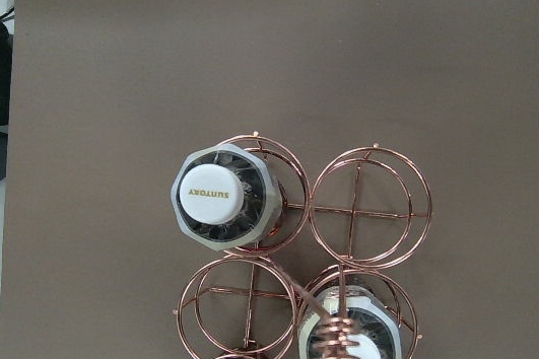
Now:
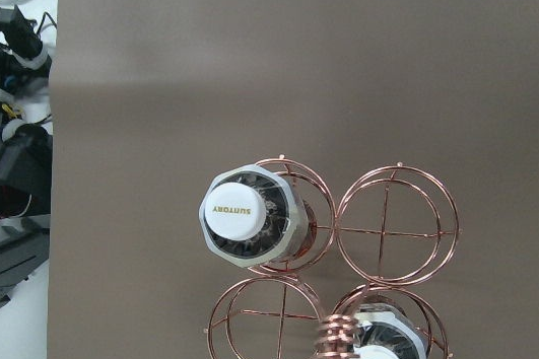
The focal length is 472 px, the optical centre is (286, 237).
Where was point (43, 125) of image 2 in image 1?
[3, 21]
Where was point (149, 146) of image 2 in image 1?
[133, 37]
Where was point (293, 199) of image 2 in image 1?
moved
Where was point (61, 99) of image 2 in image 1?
out of view
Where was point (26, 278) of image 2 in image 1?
out of view
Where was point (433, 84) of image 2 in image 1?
out of view
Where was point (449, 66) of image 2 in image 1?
out of view
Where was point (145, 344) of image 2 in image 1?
[122, 273]
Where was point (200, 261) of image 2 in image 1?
hidden
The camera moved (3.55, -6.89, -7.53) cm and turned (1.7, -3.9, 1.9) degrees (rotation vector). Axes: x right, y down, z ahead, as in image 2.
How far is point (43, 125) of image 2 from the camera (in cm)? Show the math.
In image 1: (3, 21)
Lens distortion: small
Without the rotation = (3, 21) rotated by (-1.7, 3.9, -1.9) degrees = (42, 54)
Parallax in y = 54 - 125 = -71 px
Pixels from centre = 54 - 237 = -183 px
Depth = (focal length * move down - pixels from centre * move ahead) / parallax = (472 * (-6.89) - (-183) * (-7.53)) / (-71) = (-3252.08 - 1377.99) / (-71) = -4630.07 / (-71) = 65.2 cm
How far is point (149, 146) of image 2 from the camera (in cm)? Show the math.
In image 1: (133, 37)
Lens distortion: small
Without the rotation = (133, 37) rotated by (-1.7, 3.9, -1.9) degrees = (163, 62)
Parallax in y = 62 - 146 = -84 px
Pixels from centre = 62 - 237 = -175 px
Depth = (focal length * move down - pixels from centre * move ahead) / parallax = (472 * (-6.89) - (-175) * (-7.53)) / (-84) = (-3252.08 - 1317.75) / (-84) = -4569.83 / (-84) = 54.4 cm
